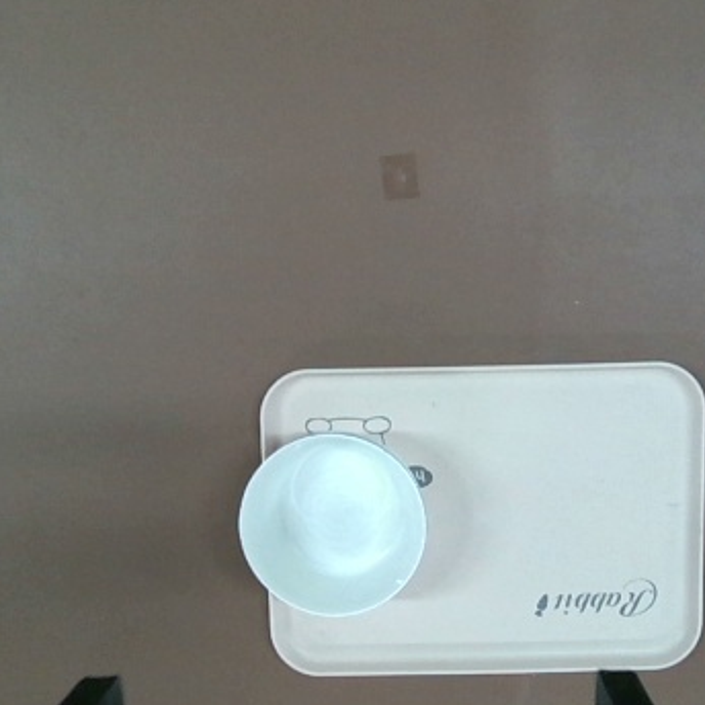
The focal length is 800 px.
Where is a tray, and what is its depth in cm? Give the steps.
Location: (560, 472)
Edges: (481, 368), (487, 673)
Apparent span = sqrt((487 - 481)^2 + (673 - 368)^2) = 305 px
True span: about 22.0 cm
Depth = focal length * true span / apparent span = 800 * 22.0 / 305 = 57.7 cm
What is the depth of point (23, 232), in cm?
54.5
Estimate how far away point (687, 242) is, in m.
0.539
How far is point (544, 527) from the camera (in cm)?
56.1
